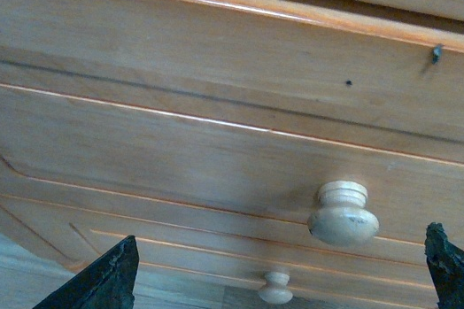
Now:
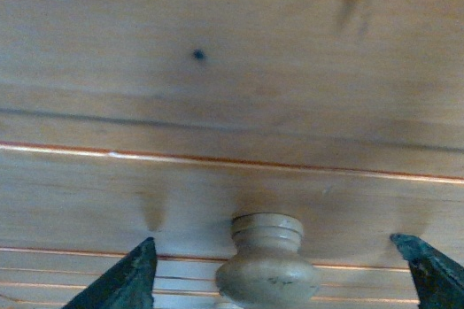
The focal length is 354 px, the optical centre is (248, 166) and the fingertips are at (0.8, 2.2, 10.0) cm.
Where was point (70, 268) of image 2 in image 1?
[175, 221]
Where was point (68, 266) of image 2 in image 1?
[174, 219]
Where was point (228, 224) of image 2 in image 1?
[317, 188]
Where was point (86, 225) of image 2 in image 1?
[219, 184]
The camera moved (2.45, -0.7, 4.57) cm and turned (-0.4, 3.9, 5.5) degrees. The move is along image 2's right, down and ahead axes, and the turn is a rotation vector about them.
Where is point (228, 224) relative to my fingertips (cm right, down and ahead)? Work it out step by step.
Match in image 1: (317, 188)
Lens distortion: small
Corrected for the turn = (317, 188) rotated by (0.4, -3.9, -5.5) degrees = (294, 180)
Disparity in x = 294 − 228 = 66 px
Pixels from centre = 294 − 248 = 46 px
Depth = (focal length × move right − pixels from centre × move ahead) / disparity = (354 × 2.45 − 46 × 4.57) / 66 = (867.3 − 210.22) / 66 = 657.08 / 66 = 10.0 cm
Right of the camera = (x − centre x) × depth / focal length = (228 − 248) × 10.0 / 354 = -0.6 cm
Down from the camera = (y − centre y) × depth / focal length = (224 − 166) × 10.0 / 354 = 1.6 cm
Offset = (right, down, depth) − fingertips = (-0.6, 1.6, 10.0) − (0.8, 2.2, 10.0) = (-1.4, -0.6, 0.0) cm
Between the fingers? yes
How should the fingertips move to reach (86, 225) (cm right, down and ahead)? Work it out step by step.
Match in image 1: (219, 184)
Lens distortion: small
Corrected for the turn = (219, 184) rotated by (0.4, -3.9, -5.5) degrees = (196, 186)
Disparity in x = 196 − 86 = 110 px
Pixels from centre = 196 − 248 = -52 px
Depth = (focal length × move right − pixels from centre × move ahead) / disparity = (354 × 2.45 − (-52) × 4.57) / 110 = (867.3 − (-237.64)) / 110 = 1104.94 / 110 = 10.0 cm
Right of the camera = (x − centre x) × depth / focal length = (86 − 248) × 10.0 / 354 = -4.6 cm
Down from the camera = (y − centre y) × depth / focal length = (225 − 166) × 10.0 / 354 = 1.7 cm
Offset = (right, down, depth) − fingertips = (-4.6, 1.7, 10.0) − (0.8, 2.2, 10.0) = (-5.4, -0.5, 0.0) cm
Between the fingers? no
